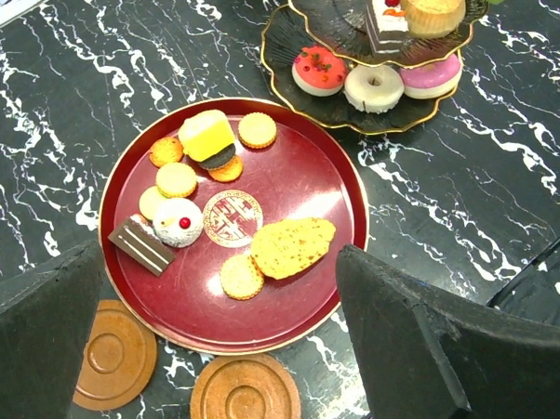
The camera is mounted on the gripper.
Moving straight along its axis, the tool tip reaches the level of the white doughnut at pixel 376,85 after 13 inches.
The left/right gap between the gripper fingers and the red tart at pixel 318,69 measures 5 inches to the right.
For the fingertips to be even with the chocolate layer slice at pixel 140,243, the arm must advance 6 inches.
The horizontal offset in the image from the tool tip to the red tray at pixel 302,178 is 4 inches to the right.
In the pointing direction, the distance still to close between the jaws and the round golden cake at pixel 433,2 is 12 inches.
Aligning the TCP with the cherry at pixel 182,223 requires a shift to the left.
To be level with the yellow cake block at pixel 207,136, the gripper must still advance 11 inches.
For the fingers to line up with the white doughnut at pixel 376,85, the hand should shift 7 inches to the right.
